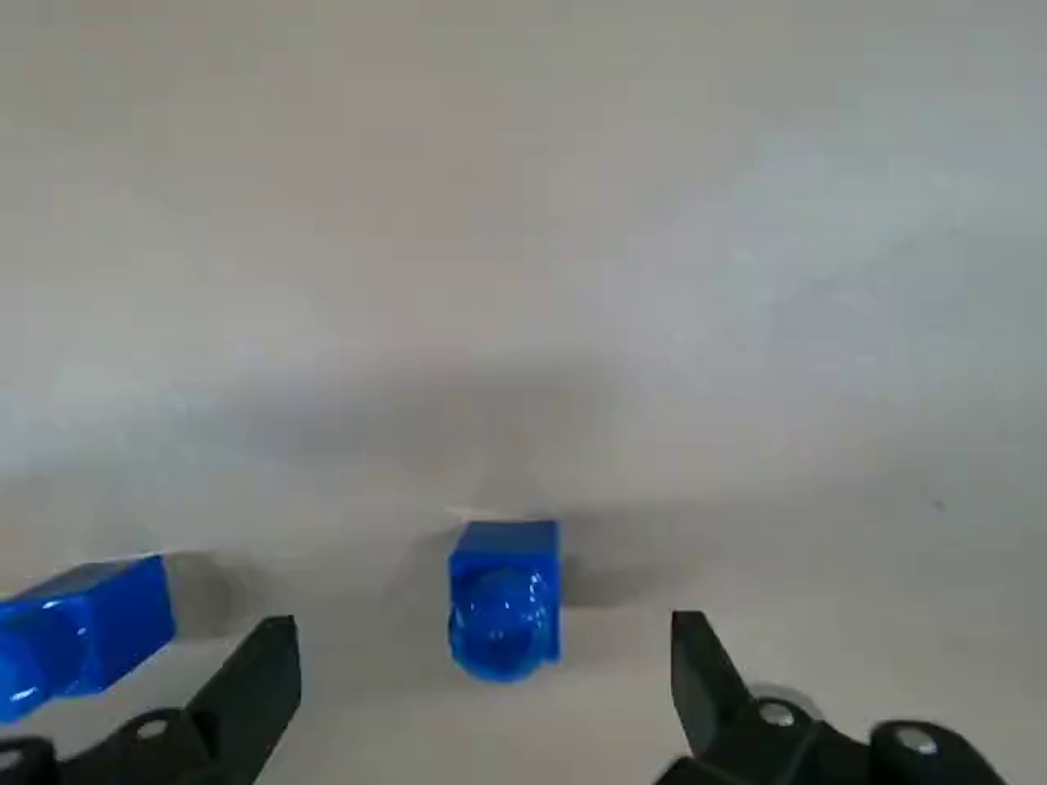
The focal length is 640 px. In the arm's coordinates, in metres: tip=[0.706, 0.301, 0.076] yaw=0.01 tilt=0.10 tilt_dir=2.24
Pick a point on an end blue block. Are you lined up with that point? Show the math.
End blue block: at (504, 594)
Where the gripper would land: (500, 587)
Offset right in the image ≈ 0.001 m
Offset up in the image ≈ -0.001 m
Image right, in the arm's axes = (cos(yaw), sin(yaw)) = (cos(0.01), sin(0.01)) = (1.000, 0.010)
Image up, in the arm's axes = (-sin(yaw), cos(yaw)) = (-0.010, 1.000)
Move = offset right × image right + offset up × image up = 0.001 × (1.000, 0.010) + (-0.001) × (-0.010, 1.000) = (0.001, -0.001) m
New position = tip + move = (0.706, 0.301) + (0.001, -0.001) = (0.707, 0.300) m
Length of the move = √(0.001² + (-0.001)²) = 0.001 m
Lined up (within 0.02 m)? 0.001 < 0.02, so yes
